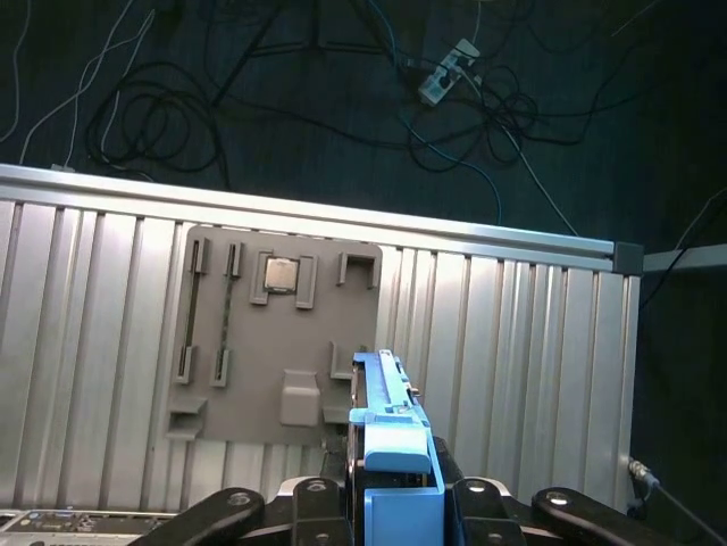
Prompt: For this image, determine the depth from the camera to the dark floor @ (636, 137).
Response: 1453 mm.

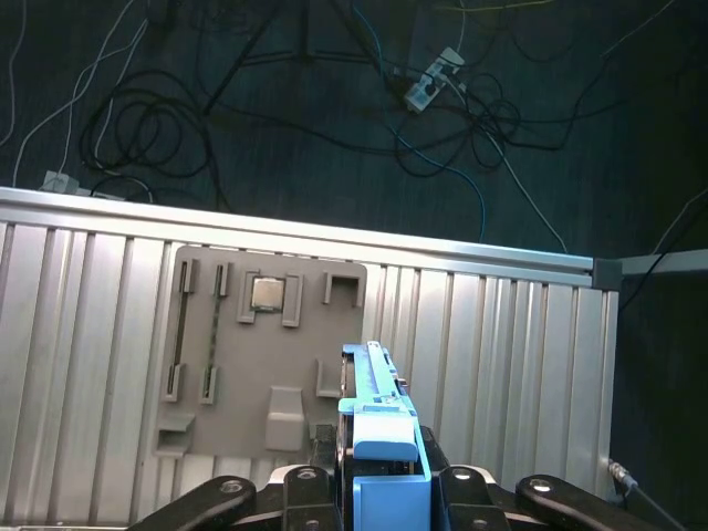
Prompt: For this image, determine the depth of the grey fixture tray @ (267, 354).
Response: 469 mm.

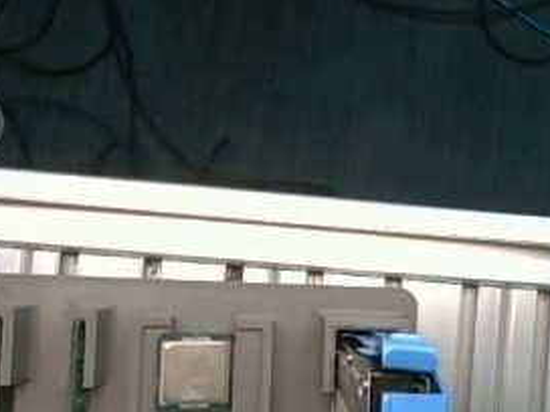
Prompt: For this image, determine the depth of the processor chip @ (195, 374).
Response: 385 mm.

